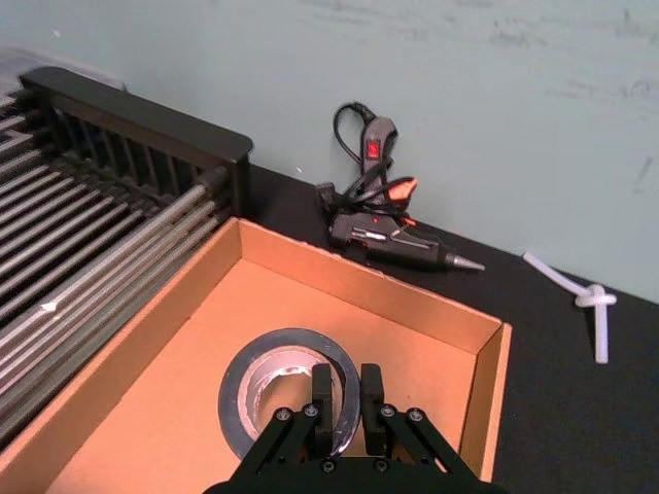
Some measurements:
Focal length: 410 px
camera range gap the spot at pixel [28, 162] over the spot at pixel [71, 241] ... 4.8 cm
more distant: the spot at pixel [215, 421] or the spot at pixel [494, 109] ... the spot at pixel [494, 109]
the spot at pixel [63, 479] observed depth ... 20.4 cm
straight-line distance the spot at pixel [63, 479] to the spot at pixel [215, 421] ... 7.7 cm
the spot at pixel [173, 301] camera distance ... 25.2 cm
depth at the spot at pixel [147, 329] ... 23.6 cm
the spot at pixel [494, 109] ↔ the spot at pixel [173, 301] distance ... 24.9 cm
real distance the spot at pixel [147, 329] to the spot at pixel [71, 241] ... 11.9 cm
